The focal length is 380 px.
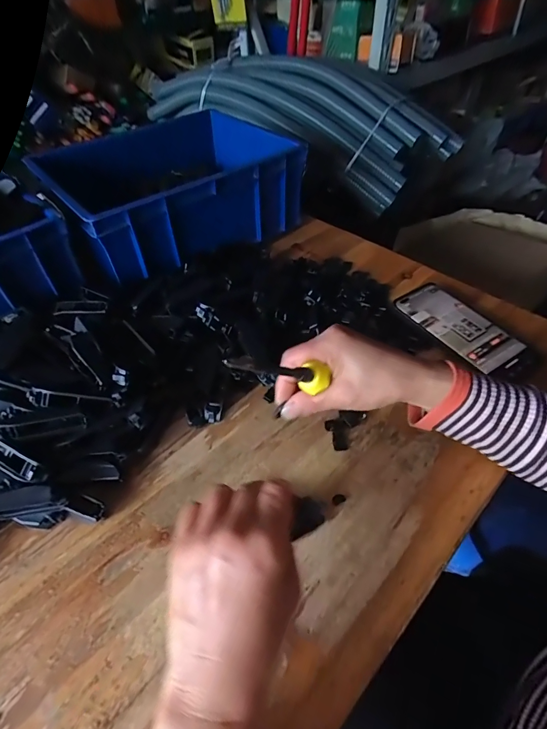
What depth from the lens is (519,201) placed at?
182.3 cm

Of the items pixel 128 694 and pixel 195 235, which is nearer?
pixel 128 694

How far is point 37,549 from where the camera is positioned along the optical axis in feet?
1.020

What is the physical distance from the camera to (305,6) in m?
0.915

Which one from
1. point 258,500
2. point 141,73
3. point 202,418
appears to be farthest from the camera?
point 141,73

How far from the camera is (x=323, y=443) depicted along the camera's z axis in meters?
0.367

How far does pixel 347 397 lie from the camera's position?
0.971 feet

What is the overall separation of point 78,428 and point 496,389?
0.356m

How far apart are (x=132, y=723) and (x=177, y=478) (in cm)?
16.4

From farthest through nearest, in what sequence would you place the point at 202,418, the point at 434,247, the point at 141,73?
the point at 141,73, the point at 434,247, the point at 202,418

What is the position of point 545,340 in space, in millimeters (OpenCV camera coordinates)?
(315, -28, 438)

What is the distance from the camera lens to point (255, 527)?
0.690ft

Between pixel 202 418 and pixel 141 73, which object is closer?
pixel 202 418

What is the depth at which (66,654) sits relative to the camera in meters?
0.262

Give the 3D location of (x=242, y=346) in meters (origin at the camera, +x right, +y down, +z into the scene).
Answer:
(-0.035, -0.020, 0.426)

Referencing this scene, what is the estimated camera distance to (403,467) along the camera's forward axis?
348 millimetres

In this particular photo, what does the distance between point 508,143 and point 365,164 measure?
1.463m

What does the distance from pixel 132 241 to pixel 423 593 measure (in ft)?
1.553

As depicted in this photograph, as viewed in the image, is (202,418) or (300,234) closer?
(202,418)

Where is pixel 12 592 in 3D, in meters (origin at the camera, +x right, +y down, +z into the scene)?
(-0.200, 0.175, 0.291)

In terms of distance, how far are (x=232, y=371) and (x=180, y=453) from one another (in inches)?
3.99

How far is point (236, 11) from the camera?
1052 millimetres

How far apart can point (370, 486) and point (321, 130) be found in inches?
29.67
